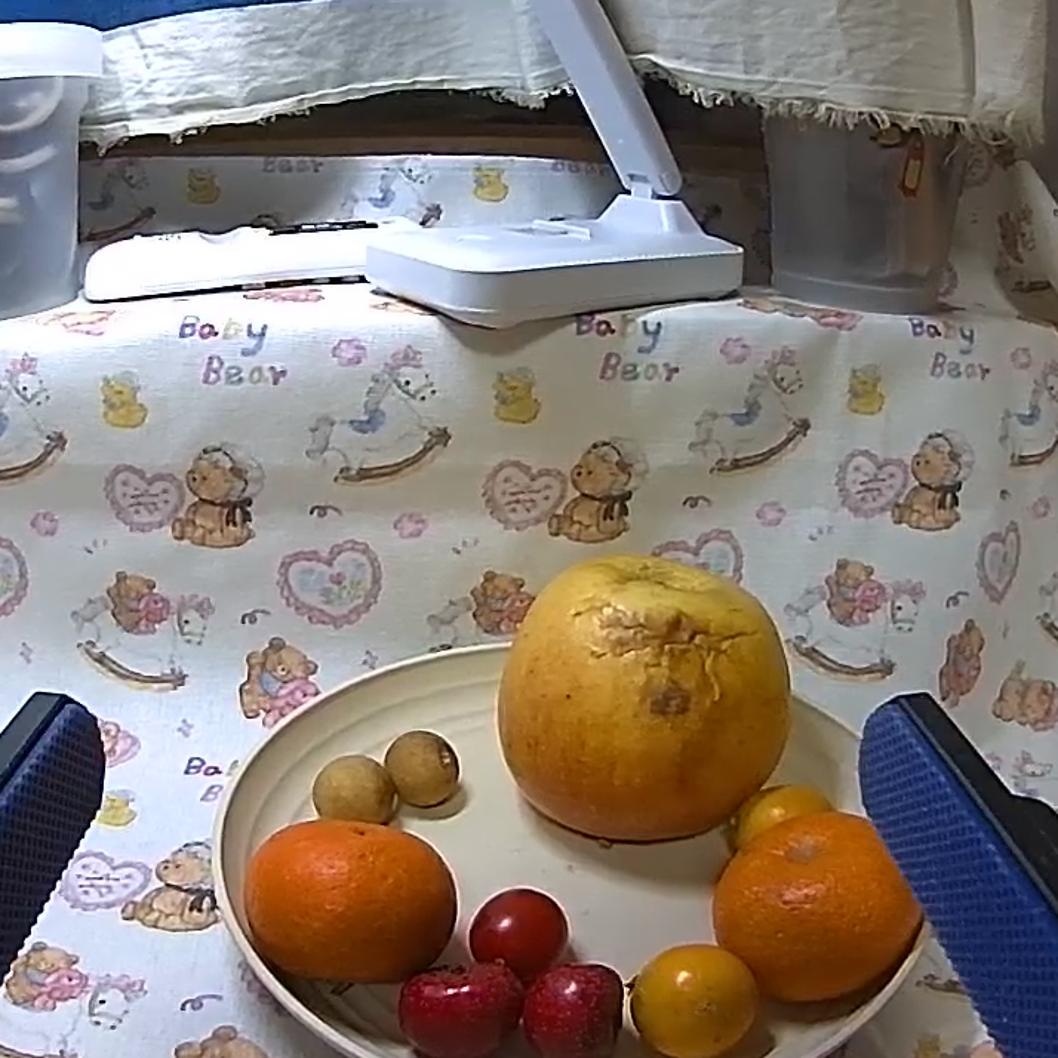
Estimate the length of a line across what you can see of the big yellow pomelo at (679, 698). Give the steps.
Physical size ≈ 8.1 cm
Edge pixels: (498, 698), (789, 698)
Size in the image = 789 - 498 = 291 px
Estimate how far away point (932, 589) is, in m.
0.308
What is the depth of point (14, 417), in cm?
28.3
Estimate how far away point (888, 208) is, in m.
0.313
